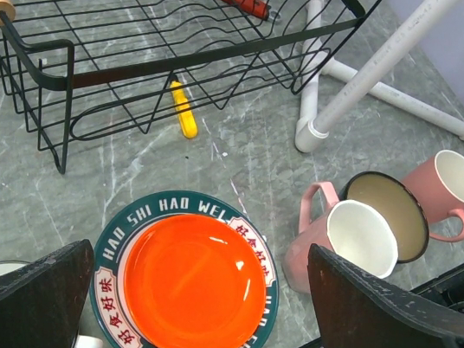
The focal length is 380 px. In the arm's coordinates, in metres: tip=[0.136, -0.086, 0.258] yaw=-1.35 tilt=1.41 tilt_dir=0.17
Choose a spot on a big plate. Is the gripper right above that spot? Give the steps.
Big plate: at (107, 283)
Where the gripper would land: (121, 343)
Offset right in the picture ≈ -0.020 m
Offset up in the picture ≈ 0.055 m
Picture right, in the arm's axes = (cos(yaw), sin(yaw)) = (cos(-1.35), sin(-1.35)) = (0.219, -0.976)
Picture up, in the arm's axes = (-sin(yaw), cos(yaw)) = (0.976, 0.219)
Move = offset right × picture right + offset up × picture up = -0.020 × (0.219, -0.976) + 0.055 × (0.976, 0.219) = (0.049, 0.032) m
Goal = tip + move = (0.136, -0.086) + (0.049, 0.032) = (0.185, -0.054) m
Distance to move = √(0.049² + 0.032²) = 0.059 m
Lined up (within 0.02 m)? 0.059 ≥ 0.02, so no
